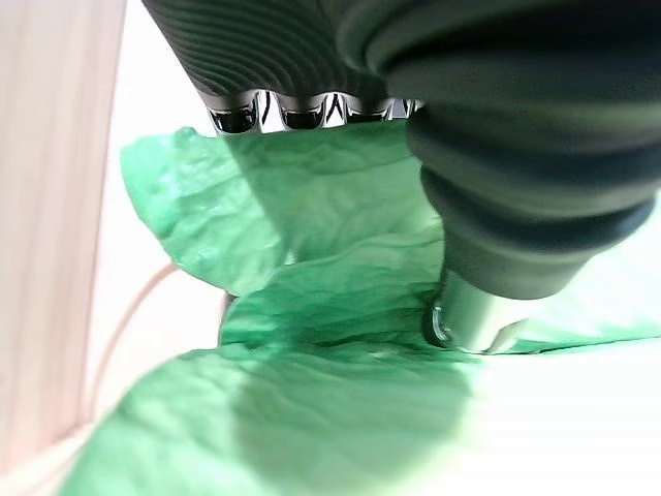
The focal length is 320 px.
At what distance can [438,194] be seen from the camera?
0.07m

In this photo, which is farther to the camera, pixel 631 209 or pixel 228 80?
pixel 228 80

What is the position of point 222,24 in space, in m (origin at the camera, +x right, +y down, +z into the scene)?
(-0.023, -0.048, 0.064)

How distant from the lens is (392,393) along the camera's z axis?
0.302ft

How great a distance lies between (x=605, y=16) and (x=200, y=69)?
3.21 inches

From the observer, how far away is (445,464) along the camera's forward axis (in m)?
0.08

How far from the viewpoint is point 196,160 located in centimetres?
11.8

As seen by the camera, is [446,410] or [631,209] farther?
[446,410]

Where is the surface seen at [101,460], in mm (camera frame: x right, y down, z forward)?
(-58, 47, 80)

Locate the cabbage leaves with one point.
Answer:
(311,311)

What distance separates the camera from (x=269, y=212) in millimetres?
113

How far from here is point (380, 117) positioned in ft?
0.39

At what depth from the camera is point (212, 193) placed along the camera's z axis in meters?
0.11

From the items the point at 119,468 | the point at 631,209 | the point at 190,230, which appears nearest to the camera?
the point at 631,209

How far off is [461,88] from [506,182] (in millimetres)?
16

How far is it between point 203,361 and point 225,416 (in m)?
0.02

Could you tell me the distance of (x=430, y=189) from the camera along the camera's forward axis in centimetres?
6.8

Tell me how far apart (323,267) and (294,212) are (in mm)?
23
